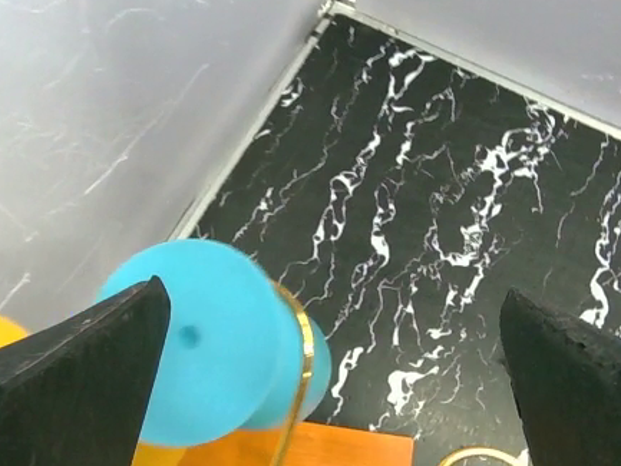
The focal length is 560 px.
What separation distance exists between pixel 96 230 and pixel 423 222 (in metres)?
0.310

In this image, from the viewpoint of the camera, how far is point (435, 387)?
0.523 m

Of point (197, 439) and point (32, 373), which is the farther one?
point (197, 439)

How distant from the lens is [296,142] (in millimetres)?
609

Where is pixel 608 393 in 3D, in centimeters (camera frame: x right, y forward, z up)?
(4.7, 8.7, -2.5)

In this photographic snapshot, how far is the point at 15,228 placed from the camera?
0.396 meters

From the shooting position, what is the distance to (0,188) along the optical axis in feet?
1.197

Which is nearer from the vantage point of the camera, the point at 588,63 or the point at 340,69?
the point at 588,63

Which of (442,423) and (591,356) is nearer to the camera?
(591,356)

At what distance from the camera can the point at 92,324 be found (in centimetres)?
11.1

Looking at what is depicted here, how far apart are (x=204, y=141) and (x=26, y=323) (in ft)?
0.786

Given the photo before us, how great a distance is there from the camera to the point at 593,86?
58.4cm

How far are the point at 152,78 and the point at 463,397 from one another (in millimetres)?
392

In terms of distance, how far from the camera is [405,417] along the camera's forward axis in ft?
1.697

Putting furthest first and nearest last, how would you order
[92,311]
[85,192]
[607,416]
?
[85,192] > [92,311] > [607,416]

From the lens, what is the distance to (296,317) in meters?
0.218

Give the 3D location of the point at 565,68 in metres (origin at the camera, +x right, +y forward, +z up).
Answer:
(0.274, 0.585, 0.177)

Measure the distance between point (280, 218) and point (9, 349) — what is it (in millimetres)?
485

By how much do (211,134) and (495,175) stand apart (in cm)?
30.2

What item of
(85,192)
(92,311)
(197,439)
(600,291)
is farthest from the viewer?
(600,291)

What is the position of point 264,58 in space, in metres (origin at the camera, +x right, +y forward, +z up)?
(-0.050, 0.616, 0.192)

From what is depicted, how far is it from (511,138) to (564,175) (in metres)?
0.068

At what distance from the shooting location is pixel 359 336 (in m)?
0.542
